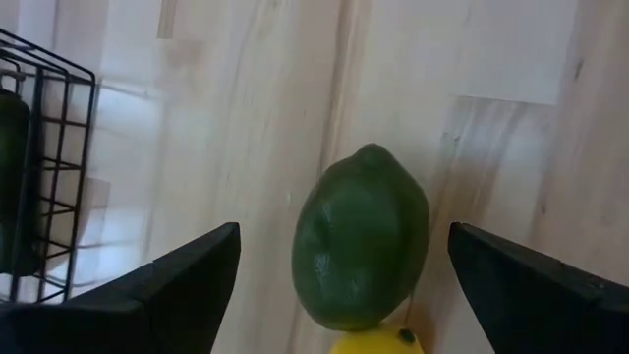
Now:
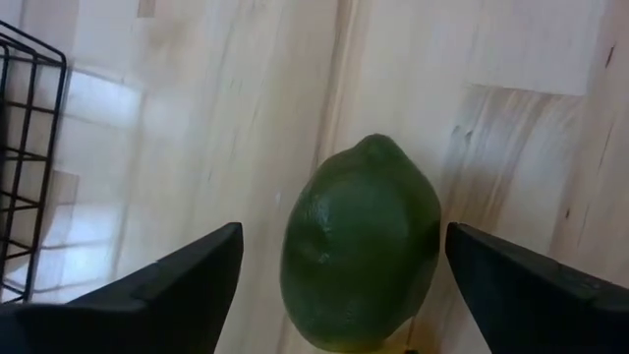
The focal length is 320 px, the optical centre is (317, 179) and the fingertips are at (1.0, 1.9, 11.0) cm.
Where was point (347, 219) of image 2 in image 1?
[347, 220]
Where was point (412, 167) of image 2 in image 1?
[403, 173]
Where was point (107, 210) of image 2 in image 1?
[136, 212]
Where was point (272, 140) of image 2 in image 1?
[282, 147]
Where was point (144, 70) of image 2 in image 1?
[166, 86]
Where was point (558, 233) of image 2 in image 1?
[536, 226]
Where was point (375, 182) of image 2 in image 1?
[371, 188]
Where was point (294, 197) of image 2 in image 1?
[303, 197]
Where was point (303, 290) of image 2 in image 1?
[311, 278]
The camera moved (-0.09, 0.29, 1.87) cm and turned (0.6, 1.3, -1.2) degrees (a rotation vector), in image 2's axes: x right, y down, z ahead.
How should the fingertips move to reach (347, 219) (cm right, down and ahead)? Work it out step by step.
Same point in image 1: (347, 220)
Lens distortion: small
Corrected for the turn = (347, 220) rotated by (-0.6, -1.3, 1.2) degrees = (339, 224)
Parallax in x = 339 − 347 = -8 px, too small to triangulate
Depth by eye ≈ 10.0 cm
Right of the camera = (x − centre x) × depth ÷ focal length = (347 − 317) × 10.0 ÷ 320 = 0.9 cm
Down from the camera = (y − centre y) × depth ÷ focal length = (219 − 179) × 10.0 ÷ 320 = 1.2 cm
From the fingertips = (right, down, depth) − fingertips = (0.9, 1.2, 10.0) − (1.0, 1.9, 11.0) = (-0.1, -0.7, -1.0) cm
Would closing now pinch that exact spot? yes
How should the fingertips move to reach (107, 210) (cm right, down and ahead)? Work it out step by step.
Same point in image 1: (136, 212)
Lens distortion: small
Corrected for the turn = (136, 212) rotated by (-0.6, -1.3, 1.2) degrees = (125, 212)
Parallax in x = 125 − 107 = 18 px
Pixels from centre = 125 − 317 = -192 px
Depth = (focal length × move right − pixels from centre × move ahead) ÷ parallax = (320 × (-0.09) − (-192) × 1.87) ÷ 18 = (-28.8 − (-359.04)) ÷ 18 = 330.24 ÷ 18 = 18.3 cm
Right of the camera ≈ -12.2 cm
Down from the camera ≈ 1.8 cm
From the fingertips = (right, down, depth) − fingertips = (-12.2, 1.8, 18.3) − (1.0, 1.9, 11.0) = (-13.2, -0.1, 7.3) cm
Would closing now pinch that exact spot? no
